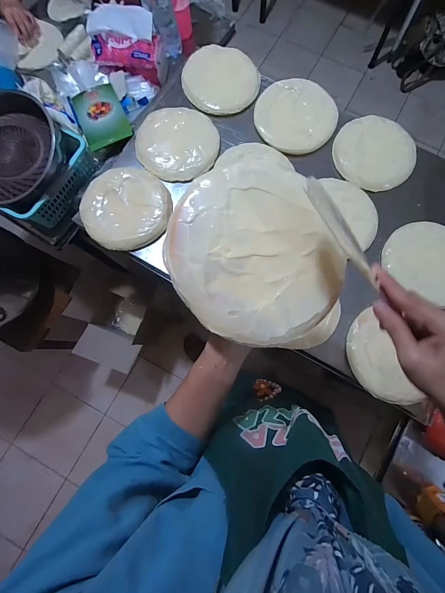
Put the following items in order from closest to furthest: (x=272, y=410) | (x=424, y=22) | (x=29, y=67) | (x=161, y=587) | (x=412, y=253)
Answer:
(x=161, y=587)
(x=272, y=410)
(x=412, y=253)
(x=29, y=67)
(x=424, y=22)

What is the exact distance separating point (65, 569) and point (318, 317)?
0.282 metres

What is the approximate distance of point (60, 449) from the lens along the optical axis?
1353 mm

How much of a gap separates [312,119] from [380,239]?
1.139 feet

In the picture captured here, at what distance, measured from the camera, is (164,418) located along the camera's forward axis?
349mm

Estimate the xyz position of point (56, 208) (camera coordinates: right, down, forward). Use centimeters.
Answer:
(-40.1, -22.1, 70.8)

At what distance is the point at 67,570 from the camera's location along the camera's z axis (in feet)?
0.656

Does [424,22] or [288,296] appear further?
[424,22]

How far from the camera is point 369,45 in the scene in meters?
1.500

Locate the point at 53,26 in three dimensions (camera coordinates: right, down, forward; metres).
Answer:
(-0.499, -0.819, 0.847)

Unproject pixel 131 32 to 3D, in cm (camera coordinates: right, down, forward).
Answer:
(-23.4, -69.9, 72.0)

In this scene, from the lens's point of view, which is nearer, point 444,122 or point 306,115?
point 306,115

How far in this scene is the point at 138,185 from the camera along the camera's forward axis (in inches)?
26.00

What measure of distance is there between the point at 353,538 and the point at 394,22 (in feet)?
7.343

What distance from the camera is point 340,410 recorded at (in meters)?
1.242

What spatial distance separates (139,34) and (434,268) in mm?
940

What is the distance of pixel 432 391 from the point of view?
0.234 metres

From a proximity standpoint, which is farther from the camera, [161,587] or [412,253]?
[412,253]

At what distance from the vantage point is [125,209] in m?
0.661

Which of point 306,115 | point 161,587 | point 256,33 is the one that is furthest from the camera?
point 256,33

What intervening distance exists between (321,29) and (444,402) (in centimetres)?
232.0

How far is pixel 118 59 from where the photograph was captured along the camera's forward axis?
2.470 ft
